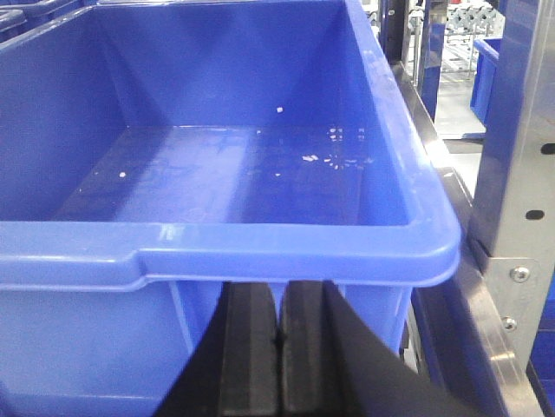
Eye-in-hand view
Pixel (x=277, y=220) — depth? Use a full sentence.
The range from the camera to pixel (x=277, y=220) is 432 mm.
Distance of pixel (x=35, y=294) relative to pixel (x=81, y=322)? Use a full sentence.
The real-world distance between pixel (x=81, y=322) and pixel (x=35, y=294) is approximately 21 mm.
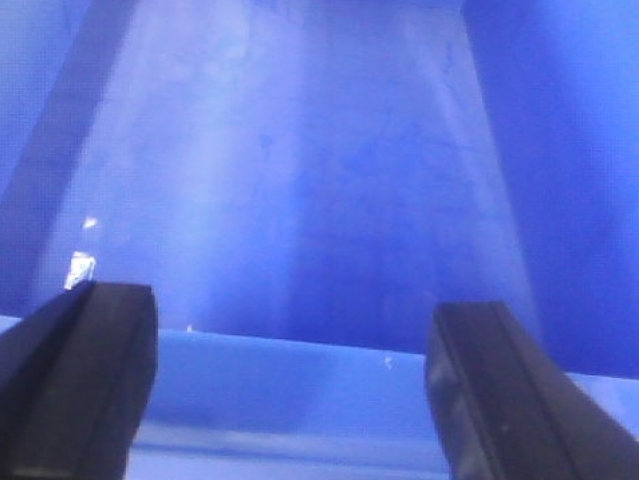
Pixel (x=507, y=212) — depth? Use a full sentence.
The range from the camera to pixel (x=507, y=212) is 436 mm.
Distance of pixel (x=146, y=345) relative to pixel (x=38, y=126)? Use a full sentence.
The real-world distance between pixel (x=38, y=126) and pixel (x=146, y=345) is approximately 342 mm.
